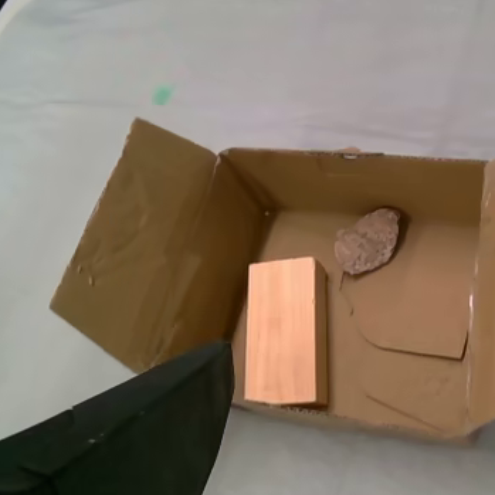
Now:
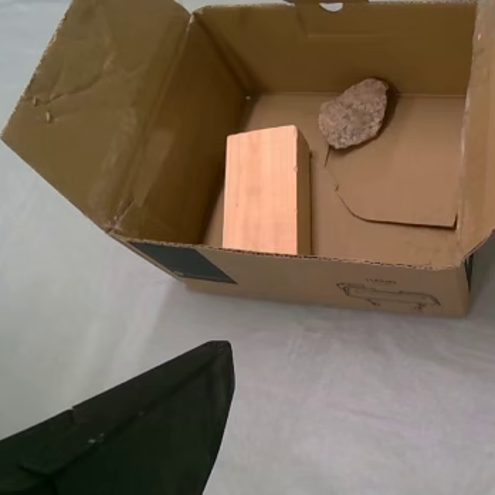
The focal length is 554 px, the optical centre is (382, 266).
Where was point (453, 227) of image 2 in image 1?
[460, 360]
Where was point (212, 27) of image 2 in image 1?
[235, 163]
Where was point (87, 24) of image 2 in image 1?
[126, 189]
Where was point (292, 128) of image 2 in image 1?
[310, 260]
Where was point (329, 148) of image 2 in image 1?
[344, 273]
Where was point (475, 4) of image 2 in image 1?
[483, 166]
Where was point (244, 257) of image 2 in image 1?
[269, 408]
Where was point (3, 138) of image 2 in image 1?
[52, 307]
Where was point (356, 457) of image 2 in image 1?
out of view
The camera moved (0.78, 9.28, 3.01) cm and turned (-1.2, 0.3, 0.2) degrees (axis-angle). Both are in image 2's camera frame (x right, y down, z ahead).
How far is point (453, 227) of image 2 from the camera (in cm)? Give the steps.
In image 1: (460, 360)
Lens distortion: small
Without the rotation = (460, 360) rotated by (1.2, -0.3, -0.2) degrees = (457, 348)
Disparity in y = 348 - 227 = 121 px
Pixels from centre = 348 - 266 = 82 px
Depth = (focal length × move down - pixels from centre × move ahead) / disparity = (554 × 9.28 - 82 × 3.01) / 121 = (5141.12 - 246.82) / 121 = 4894.3 / 121 = 40.4 cm
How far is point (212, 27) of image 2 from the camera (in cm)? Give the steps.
In image 1: (235, 163)
Lens distortion: small
Without the rotation = (235, 163) rotated by (1.2, -0.3, -0.2) degrees = (231, 151)
Disparity in y = 151 - 27 = 124 px
Pixels from centre = 151 - 266 = -115 px
Depth = (focal length × move down - pixels from centre × move ahead) / disparity = (554 × 9.28 - (-115) × 3.01) / 124 = (5141.12 - (-346.15)) / 124 = 5487.27 / 124 = 44.3 cm
